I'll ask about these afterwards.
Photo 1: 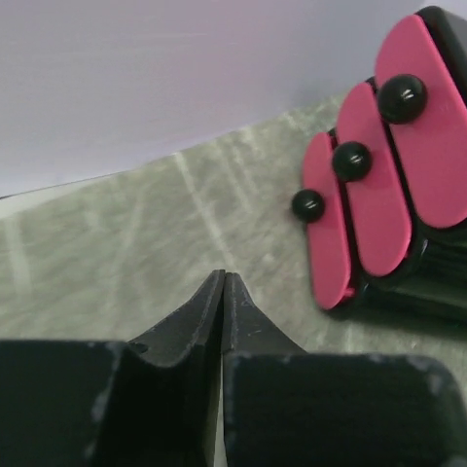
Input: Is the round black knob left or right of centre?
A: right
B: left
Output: A
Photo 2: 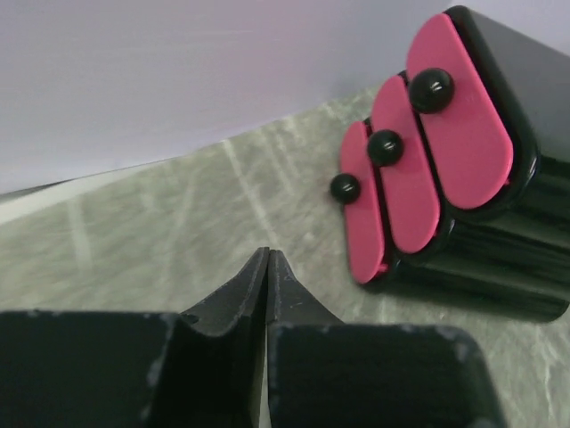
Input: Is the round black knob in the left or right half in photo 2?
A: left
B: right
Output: B
